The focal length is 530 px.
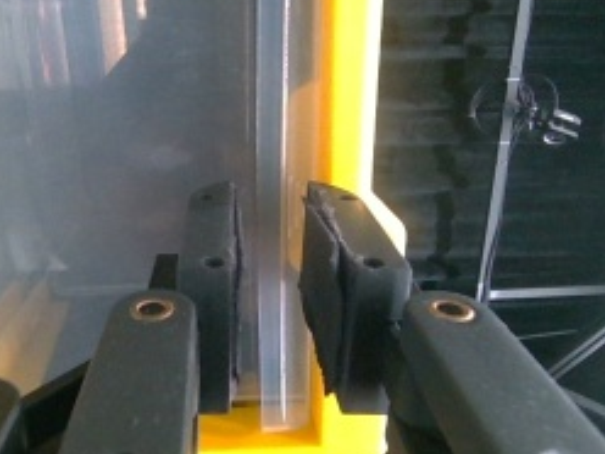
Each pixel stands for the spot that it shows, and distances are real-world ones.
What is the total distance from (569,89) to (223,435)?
2324 millimetres

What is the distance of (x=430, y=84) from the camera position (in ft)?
6.817

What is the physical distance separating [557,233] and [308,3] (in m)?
2.472

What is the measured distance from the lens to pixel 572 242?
7.724 feet

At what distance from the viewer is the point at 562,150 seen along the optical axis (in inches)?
87.50

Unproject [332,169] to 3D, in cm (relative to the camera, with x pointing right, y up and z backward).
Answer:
(0.5, 1.0, -9.3)

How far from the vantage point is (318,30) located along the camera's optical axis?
3.42 inches

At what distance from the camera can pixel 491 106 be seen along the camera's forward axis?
212.9cm

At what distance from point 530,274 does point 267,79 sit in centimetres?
247.9

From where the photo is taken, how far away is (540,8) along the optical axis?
80.60 inches

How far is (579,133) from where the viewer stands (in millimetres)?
2100

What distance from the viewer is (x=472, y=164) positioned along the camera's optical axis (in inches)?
86.18

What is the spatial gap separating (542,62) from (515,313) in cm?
99.6

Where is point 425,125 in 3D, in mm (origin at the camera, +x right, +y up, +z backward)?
(465, 392, -2121)

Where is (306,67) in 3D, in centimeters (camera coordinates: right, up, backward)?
(0.0, 2.7, -8.9)

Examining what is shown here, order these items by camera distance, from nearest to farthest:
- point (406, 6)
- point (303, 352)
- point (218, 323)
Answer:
1. point (218, 323)
2. point (303, 352)
3. point (406, 6)

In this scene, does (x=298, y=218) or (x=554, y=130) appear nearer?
(x=298, y=218)

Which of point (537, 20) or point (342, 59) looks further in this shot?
point (537, 20)

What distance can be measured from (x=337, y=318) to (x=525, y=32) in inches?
89.00

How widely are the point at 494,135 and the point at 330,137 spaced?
2.224m

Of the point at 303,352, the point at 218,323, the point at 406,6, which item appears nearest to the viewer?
the point at 218,323

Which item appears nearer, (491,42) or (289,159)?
(289,159)

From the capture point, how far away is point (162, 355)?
6.2cm
